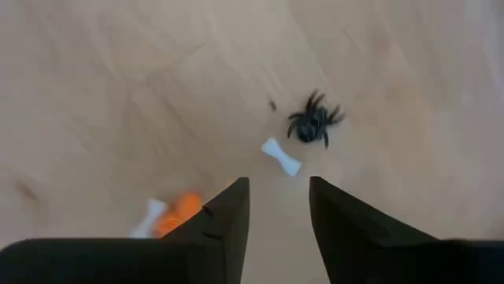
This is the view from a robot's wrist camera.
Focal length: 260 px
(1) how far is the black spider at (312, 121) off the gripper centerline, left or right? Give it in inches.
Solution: right: 1.0 inches
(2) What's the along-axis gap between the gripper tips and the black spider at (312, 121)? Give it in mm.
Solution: ~52 millimetres
